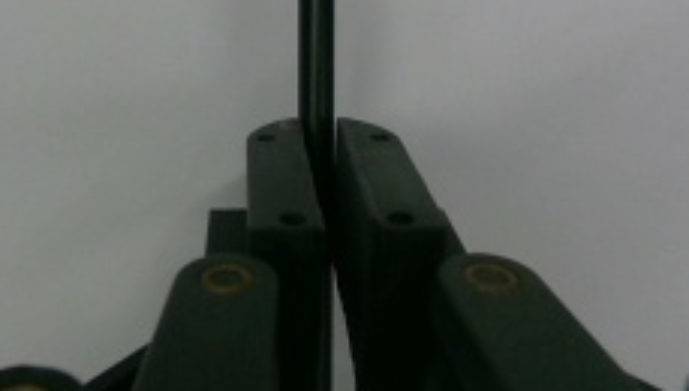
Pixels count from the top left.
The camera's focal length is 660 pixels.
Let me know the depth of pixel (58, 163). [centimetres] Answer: 12.3
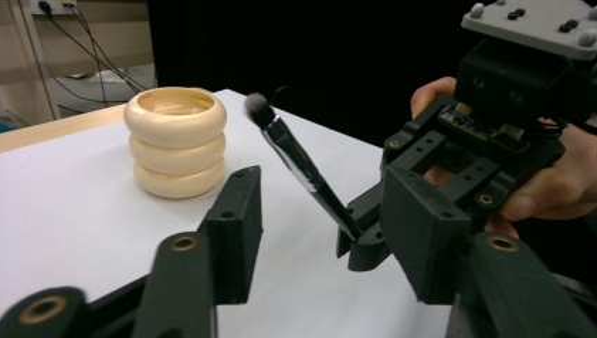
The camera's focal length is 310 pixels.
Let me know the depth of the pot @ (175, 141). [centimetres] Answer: 29.8
